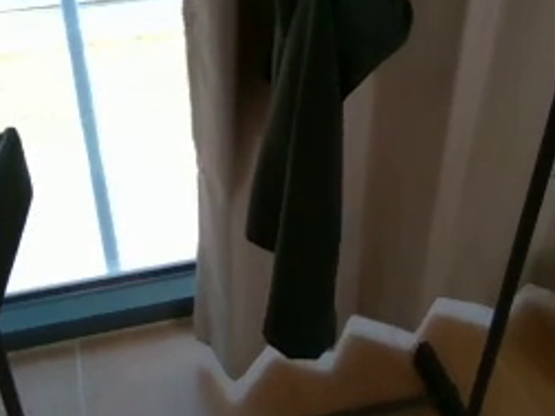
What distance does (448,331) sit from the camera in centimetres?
157.5

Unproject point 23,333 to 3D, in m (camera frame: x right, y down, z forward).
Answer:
(-0.524, 0.258, 1.473)

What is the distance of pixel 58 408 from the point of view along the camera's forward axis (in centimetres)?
139.8

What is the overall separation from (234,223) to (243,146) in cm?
14.7

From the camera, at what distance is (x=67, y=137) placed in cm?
132.8

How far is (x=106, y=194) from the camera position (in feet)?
4.704

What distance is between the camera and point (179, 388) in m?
1.439

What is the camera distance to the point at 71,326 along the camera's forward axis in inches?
59.04

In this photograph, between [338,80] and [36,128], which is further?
[36,128]

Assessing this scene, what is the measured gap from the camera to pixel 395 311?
1.497 m

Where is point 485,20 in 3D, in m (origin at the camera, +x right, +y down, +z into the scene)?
(0.312, -0.283, 1.090)

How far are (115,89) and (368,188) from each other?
19.52 inches

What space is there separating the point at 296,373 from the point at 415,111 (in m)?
0.596

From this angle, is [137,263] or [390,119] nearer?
[390,119]

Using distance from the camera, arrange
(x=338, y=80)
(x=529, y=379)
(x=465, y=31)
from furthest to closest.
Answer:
(x=529, y=379), (x=465, y=31), (x=338, y=80)

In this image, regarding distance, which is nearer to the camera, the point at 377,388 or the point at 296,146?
the point at 296,146

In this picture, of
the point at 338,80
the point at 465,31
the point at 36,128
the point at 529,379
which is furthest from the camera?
the point at 529,379

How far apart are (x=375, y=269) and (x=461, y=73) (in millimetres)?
471

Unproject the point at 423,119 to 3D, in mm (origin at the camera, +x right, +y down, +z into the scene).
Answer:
(241, -147, 1203)

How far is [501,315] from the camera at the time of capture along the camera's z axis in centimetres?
115.5

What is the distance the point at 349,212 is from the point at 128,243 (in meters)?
0.499

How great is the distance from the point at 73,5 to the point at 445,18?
59.7cm

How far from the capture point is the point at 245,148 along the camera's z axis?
1.095 m
